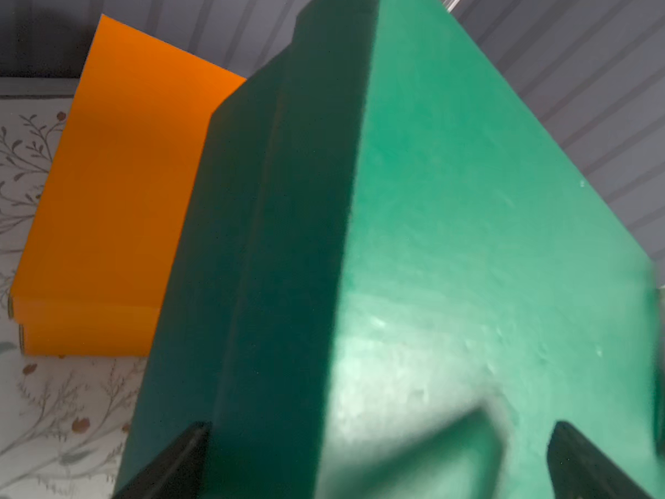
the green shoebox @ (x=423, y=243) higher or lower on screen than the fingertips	higher
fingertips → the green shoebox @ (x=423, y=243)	1.9 in
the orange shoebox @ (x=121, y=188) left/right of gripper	left
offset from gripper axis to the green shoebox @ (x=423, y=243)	right by 0.4 in, then up by 1.7 in
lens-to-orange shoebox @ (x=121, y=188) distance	10.5 in
